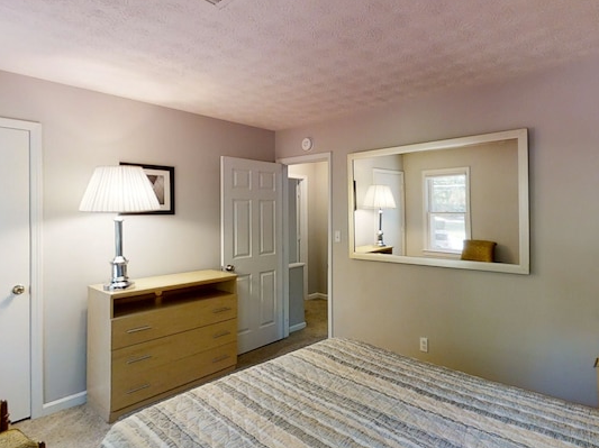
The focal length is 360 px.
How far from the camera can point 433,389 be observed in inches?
64.3

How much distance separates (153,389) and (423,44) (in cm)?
291

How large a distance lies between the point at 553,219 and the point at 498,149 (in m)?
0.60

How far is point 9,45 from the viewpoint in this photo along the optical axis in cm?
207

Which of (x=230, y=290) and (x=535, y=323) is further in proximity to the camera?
(x=230, y=290)

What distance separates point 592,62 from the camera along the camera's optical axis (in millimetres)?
2101

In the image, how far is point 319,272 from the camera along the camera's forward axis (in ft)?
20.1

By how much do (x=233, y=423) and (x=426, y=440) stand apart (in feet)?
2.33

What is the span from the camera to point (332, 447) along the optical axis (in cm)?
126

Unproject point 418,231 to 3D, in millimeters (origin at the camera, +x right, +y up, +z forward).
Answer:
(1002, -63, 2980)

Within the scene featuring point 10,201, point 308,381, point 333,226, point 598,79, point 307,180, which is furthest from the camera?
point 307,180

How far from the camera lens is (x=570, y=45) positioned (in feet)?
6.29

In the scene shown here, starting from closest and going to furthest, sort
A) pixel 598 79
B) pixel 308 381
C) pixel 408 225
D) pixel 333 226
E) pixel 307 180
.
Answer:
pixel 308 381
pixel 598 79
pixel 408 225
pixel 333 226
pixel 307 180

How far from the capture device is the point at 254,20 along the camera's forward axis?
5.69ft

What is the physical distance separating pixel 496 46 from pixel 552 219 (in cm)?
118

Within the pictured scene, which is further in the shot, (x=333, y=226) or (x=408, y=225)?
(x=333, y=226)

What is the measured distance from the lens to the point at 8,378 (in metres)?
2.55

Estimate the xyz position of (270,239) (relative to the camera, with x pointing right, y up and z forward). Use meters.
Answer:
(-0.31, -0.17, 3.99)

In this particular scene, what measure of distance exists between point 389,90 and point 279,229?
1970mm

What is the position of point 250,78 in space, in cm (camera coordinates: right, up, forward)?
(-34, 102, 250)

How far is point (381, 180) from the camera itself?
127 inches

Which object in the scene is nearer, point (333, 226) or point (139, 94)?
point (139, 94)

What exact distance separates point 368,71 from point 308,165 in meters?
3.51
